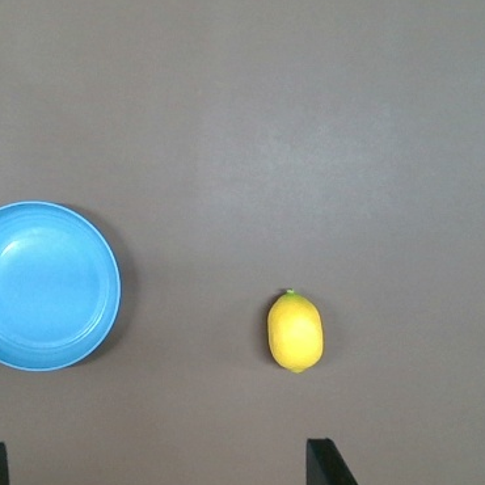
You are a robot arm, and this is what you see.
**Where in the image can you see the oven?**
Not in the image.

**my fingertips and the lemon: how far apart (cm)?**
39.6 centimetres.

